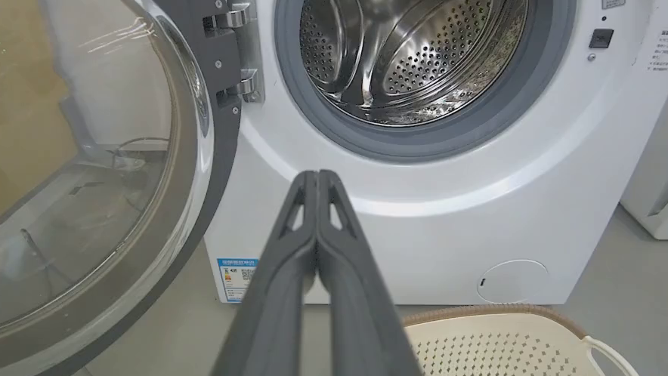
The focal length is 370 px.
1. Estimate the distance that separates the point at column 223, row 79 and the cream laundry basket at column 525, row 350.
54 cm
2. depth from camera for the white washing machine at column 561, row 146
48 cm
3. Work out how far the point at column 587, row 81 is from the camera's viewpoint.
44 cm
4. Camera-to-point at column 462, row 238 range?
57 cm
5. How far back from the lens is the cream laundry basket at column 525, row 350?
54 cm
